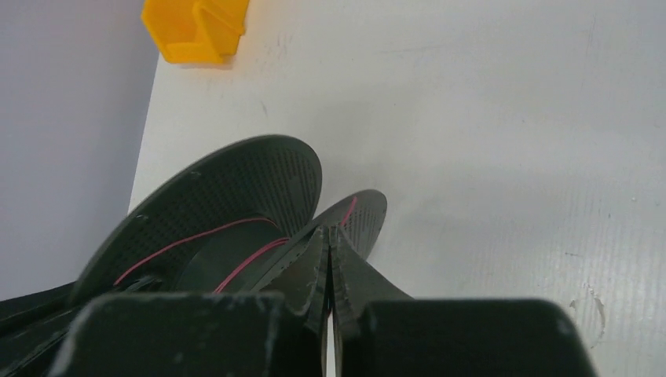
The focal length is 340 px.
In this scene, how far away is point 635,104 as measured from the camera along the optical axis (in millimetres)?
245

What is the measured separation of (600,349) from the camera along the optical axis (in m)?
0.24

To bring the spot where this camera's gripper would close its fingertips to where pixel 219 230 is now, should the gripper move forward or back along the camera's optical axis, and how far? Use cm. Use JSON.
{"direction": "forward", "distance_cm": 4.6}

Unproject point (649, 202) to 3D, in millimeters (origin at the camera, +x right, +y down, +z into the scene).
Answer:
(220, 8, 234)

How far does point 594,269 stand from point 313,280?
0.830 ft

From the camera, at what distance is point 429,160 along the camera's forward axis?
0.32m

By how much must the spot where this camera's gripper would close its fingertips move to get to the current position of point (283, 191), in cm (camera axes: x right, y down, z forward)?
(-3.2, -1.8, 7.7)

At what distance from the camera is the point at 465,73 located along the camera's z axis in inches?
12.16

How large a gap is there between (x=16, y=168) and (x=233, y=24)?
14.39 inches

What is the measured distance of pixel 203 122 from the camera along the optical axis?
1.583 feet

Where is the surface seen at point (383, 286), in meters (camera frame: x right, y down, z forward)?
(0.012, 0.023, 0.082)

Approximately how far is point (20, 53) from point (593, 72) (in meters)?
0.67

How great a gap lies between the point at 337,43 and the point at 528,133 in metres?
0.23

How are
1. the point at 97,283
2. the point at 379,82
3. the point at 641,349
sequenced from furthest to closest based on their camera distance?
1. the point at 379,82
2. the point at 641,349
3. the point at 97,283

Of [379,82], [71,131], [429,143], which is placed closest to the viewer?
[429,143]

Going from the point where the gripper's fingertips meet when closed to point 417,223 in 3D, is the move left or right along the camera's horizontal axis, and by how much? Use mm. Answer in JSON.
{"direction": "right", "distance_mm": 78}

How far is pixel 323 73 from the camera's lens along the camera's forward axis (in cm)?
38.9

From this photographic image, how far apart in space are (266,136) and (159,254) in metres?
0.08

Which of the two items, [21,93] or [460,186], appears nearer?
[460,186]

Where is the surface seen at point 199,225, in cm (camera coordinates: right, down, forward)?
(-7.1, 1.8, 18.0)

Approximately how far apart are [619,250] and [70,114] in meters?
0.69

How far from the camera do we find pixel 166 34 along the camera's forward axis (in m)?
0.48

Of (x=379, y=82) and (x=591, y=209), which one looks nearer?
(x=591, y=209)

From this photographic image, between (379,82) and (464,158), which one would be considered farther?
(379,82)

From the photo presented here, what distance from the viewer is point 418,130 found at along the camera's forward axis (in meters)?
0.32

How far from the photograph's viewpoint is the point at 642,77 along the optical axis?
0.805 feet

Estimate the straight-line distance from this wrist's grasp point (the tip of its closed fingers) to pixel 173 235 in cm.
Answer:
8.1
